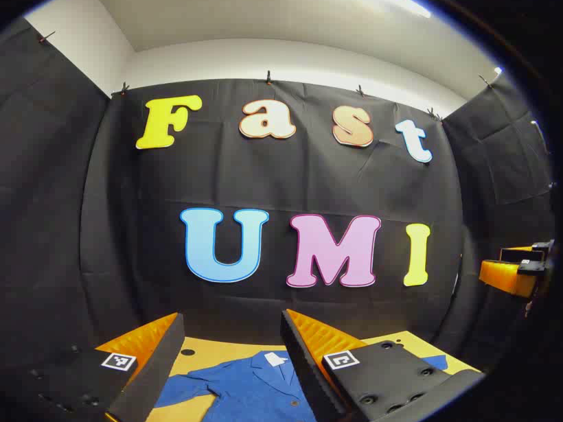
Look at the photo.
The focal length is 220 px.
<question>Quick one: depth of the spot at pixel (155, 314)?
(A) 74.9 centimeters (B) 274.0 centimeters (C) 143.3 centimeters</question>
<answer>(A)</answer>
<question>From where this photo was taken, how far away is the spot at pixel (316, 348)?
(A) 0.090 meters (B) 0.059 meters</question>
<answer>(A)</answer>
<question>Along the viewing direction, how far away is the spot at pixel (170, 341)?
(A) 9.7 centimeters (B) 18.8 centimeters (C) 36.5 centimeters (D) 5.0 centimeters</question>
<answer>(A)</answer>
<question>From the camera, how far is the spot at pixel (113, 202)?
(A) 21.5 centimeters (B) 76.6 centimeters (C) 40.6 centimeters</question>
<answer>(B)</answer>
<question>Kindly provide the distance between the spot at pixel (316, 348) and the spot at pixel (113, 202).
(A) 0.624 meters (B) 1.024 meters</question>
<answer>(B)</answer>
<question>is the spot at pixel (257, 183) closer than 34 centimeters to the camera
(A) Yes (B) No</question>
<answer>(B)</answer>
